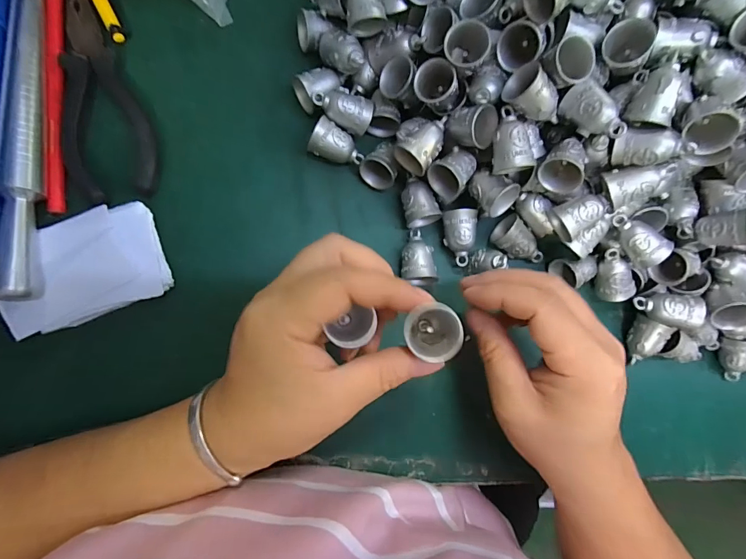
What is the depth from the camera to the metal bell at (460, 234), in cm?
27.0
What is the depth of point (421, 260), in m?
0.255
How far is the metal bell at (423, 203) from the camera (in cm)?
26.6
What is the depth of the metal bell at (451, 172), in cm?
24.7
